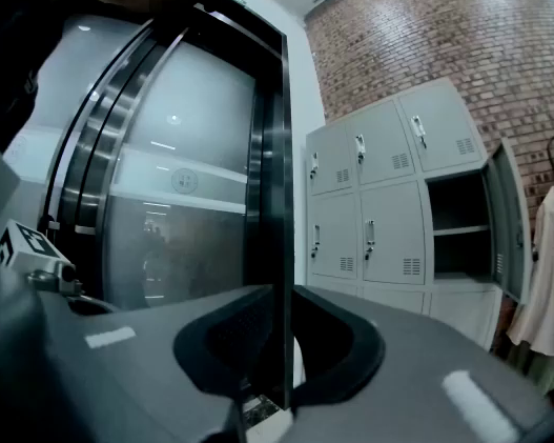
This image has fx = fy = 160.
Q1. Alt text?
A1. A wide-angle gripper view of metal lockers, one open, beside a dark-framed frosted glass door.

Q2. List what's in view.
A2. Gripper jaws, a frosted glass door, metal lockers, a brick wall, some hanging fabric and a black-and-white marker.

Q3. Which is at less depth: the point at (370,156) or the point at (231,138)? Answer in a sentence.
A3. In the comparison between the point at (370,156) and the point at (231,138), the closer to the camera is the point at (370,156).

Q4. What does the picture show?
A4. A gripper's camera looks up at a dark-framed frosted glass door and a bank of lockers against a brick wall.

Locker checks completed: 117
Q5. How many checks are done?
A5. 117 locker checks

Q6. Tell me: the grey lockers at (365,199) or the point at (413,207), which is nearer the camera? Answer in a sentence.
A6. Out of the grey lockers at (365,199) and the point at (413,207), closest to the camera is the point at (413,207).

